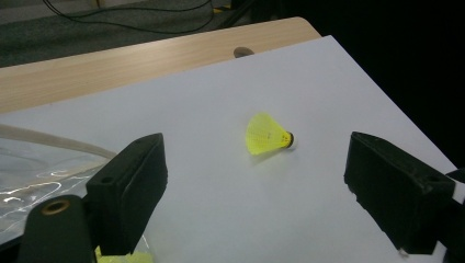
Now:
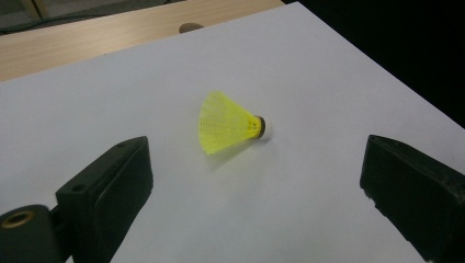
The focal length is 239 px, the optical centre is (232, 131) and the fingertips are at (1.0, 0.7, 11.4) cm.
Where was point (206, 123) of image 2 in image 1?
[252, 132]
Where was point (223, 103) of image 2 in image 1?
[265, 119]
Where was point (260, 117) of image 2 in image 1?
[290, 133]
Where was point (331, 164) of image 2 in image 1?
[337, 173]
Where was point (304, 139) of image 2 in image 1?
[320, 152]
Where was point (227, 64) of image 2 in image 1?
[269, 87]
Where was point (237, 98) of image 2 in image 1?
[274, 115]
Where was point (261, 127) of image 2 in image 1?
[290, 140]
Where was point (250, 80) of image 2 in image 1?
[285, 102]
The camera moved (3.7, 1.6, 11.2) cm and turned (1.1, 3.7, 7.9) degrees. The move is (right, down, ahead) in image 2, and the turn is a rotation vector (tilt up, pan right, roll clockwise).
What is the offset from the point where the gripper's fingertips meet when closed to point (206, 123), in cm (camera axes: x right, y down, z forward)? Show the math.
Same point in image 1: (252, 132)
Lens distortion: small
Corrected for the turn = (252, 132) rotated by (-1.1, -3.7, -7.9) degrees = (237, 135)
Shift in x = 237 - 206 = 31 px
Pixels from centre = 237 - 232 = 5 px
Depth = (focal length × move right - pixels from centre × move ahead) / shift = (239 × 3.7 - 5 × 11.2) / 31 = (884.3 - 56) / 31 = 828.3 / 31 = 26.7 cm
Right of the camera = (x - centre x) × depth / focal length = (206 - 232) × 26.7 / 239 = -2.9 cm
Down from the camera = (y - centre y) × depth / focal length = (123 - 131) × 26.7 / 239 = -0.9 cm
From the fingertips = (right, down, depth) - fingertips = (-2.9, -0.9, 26.7) - (1.0, 0.7, 11.4) = (-3.9, -1.6, 15.3) cm
Would the fingertips close on that exact spot? no
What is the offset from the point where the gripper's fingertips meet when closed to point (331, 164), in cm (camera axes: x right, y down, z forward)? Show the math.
Same point in image 1: (337, 173)
Lens distortion: small
Corrected for the turn = (337, 173) rotated by (-1.1, -3.7, -7.9) degrees = (324, 163)
Shift in x = 324 - 331 = -7 px, too small to triangulate
Estimated depth ≈ 28.9 cm
Right of the camera = (x - centre x) × depth / focal length = (331 - 232) × 28.9 / 239 = 12.0 cm
Down from the camera = (y - centre y) × depth / focal length = (164 - 131) × 28.9 / 239 = 4.0 cm
From the fingertips = (right, down, depth) - fingertips = (12.0, 4.0, 28.9) - (1.0, 0.7, 11.4) = (11.0, 3.3, 17.5) cm
Would the fingertips close on that exact spot? no
